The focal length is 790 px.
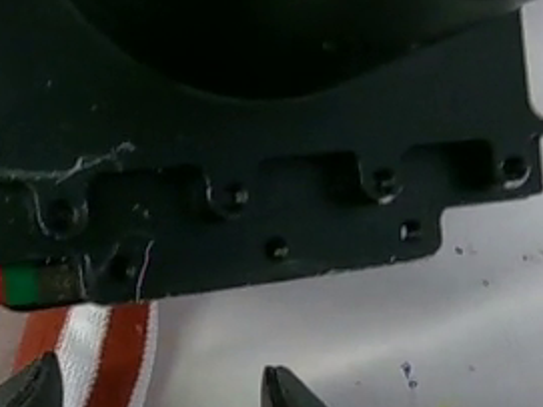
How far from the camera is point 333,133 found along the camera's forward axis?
9.8 cm

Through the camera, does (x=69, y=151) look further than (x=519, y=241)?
No

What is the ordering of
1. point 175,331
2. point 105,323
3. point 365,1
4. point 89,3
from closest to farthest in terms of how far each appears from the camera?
point 365,1, point 89,3, point 105,323, point 175,331

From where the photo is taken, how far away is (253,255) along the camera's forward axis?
9.8 cm

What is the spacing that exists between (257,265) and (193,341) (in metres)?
0.097

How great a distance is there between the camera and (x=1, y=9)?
0.083 m

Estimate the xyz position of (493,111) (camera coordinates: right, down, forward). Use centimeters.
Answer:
(2.9, -1.2, 10.8)

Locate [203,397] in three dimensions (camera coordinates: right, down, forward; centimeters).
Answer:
(-1.7, 4.7, 18.8)

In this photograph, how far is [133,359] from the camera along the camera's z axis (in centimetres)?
17.1

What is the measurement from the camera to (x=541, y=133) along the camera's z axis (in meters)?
0.111

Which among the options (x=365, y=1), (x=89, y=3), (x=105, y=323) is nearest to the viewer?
(x=365, y=1)

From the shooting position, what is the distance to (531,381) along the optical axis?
7.64 inches

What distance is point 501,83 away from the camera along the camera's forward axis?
0.356 feet

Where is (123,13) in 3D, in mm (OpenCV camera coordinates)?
(-15, -19, 80)

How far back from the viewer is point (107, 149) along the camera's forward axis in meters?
0.087

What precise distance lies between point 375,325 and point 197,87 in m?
0.118

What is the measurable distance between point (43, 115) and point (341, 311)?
12.3 cm

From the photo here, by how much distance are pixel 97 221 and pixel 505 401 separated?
13.6cm

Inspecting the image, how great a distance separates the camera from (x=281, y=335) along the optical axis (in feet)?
0.630

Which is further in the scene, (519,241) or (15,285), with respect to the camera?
(519,241)

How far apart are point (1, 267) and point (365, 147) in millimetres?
47

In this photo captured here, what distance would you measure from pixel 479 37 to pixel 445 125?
13mm

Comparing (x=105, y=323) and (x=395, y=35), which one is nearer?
(x=395, y=35)
